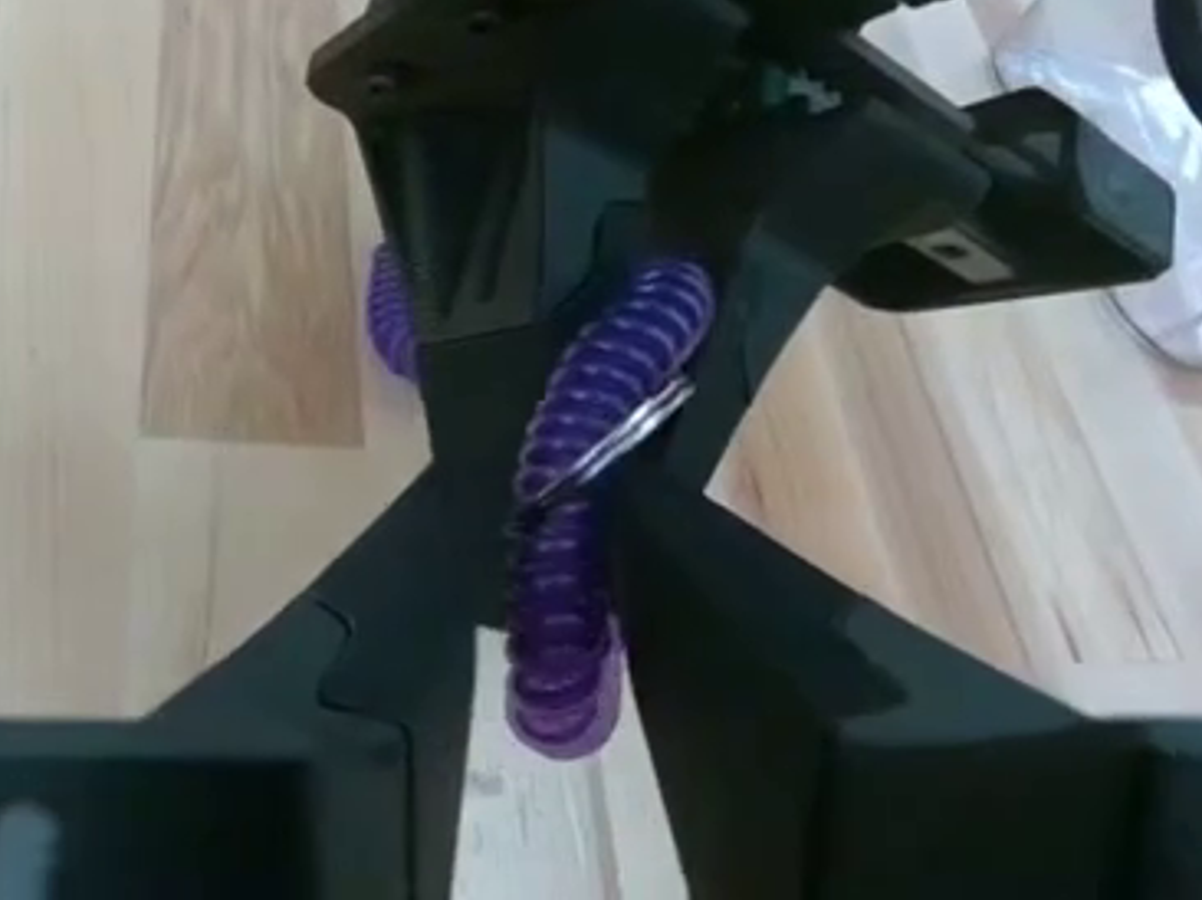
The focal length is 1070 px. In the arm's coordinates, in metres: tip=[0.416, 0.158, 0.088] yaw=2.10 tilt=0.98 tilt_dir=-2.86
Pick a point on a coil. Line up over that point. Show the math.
Coil: pixel (576, 500)
Where the gripper would land: (304, 717)
Gap right in the picture ~ 0.002 m
Gap up in the picture ~ 0.000 m
Picture right, in the arm's axes = (cos(yaw), sin(yaw)) = (cos(2.10), sin(2.10)) = (-0.505, 0.863)
Picture up, in the arm's axes = (-sin(yaw), cos(yaw)) = (-0.863, -0.505)
Move = gap right * picture right + gap up * picture up = 0.002 * (-0.505, 0.863) + 0.000 * (-0.863, -0.505) = (-0.001, 0.002) m
Goal = tip + move = (0.416, 0.158) + (-0.001, 0.002) = (0.415, 0.160) m
Length of the move = sqrt((-0.001)**2 + 0.002**2) = 0.002 m
Lined up to begin with (within 0.02 m)? 0.002 < 0.02, so yes
